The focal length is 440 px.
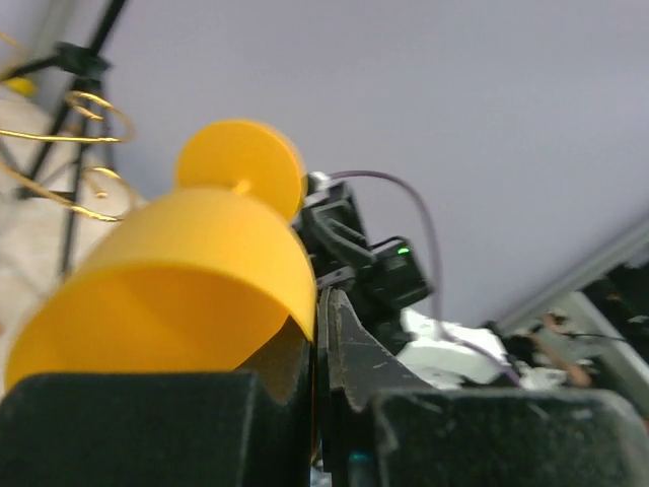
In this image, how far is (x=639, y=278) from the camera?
0.830 meters

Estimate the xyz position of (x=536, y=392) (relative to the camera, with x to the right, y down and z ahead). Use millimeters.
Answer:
(17, 12, 34)

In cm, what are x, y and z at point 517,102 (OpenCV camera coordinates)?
(30.9, -22.5, 69.9)

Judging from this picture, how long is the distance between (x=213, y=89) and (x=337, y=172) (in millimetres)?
279

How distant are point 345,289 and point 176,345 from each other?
11.92 inches

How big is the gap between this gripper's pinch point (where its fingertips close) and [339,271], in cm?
24.3

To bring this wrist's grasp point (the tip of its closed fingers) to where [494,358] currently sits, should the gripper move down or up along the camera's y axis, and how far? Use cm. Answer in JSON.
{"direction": "down", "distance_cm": 13.5}

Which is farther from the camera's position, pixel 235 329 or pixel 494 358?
pixel 494 358

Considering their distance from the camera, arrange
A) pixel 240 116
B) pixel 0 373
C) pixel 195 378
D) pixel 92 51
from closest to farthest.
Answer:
pixel 195 378 → pixel 0 373 → pixel 92 51 → pixel 240 116

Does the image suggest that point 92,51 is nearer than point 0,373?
No

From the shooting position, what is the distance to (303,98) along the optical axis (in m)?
0.782

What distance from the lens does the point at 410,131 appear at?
75.8cm

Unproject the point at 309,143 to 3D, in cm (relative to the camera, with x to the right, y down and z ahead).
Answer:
(-2.7, -18.5, 81.2)

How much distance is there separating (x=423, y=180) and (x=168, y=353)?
2.270 ft

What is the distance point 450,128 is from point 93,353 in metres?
0.708

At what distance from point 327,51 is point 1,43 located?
0.582 m

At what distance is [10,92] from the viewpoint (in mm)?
801

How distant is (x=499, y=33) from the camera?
66.5cm

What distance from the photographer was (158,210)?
12.0 cm

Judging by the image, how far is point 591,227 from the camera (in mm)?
750

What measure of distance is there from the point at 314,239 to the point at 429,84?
1.446 ft

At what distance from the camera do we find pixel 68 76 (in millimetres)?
866

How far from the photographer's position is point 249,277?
101 millimetres

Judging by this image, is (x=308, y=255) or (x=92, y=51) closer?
(x=308, y=255)

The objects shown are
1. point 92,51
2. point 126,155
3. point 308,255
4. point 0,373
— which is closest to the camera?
point 308,255

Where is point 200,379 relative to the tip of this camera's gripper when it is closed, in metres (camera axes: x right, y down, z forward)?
(-0.010, -0.009, -0.114)

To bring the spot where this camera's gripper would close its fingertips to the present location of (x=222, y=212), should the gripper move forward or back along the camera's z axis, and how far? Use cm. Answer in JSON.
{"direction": "back", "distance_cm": 2.8}
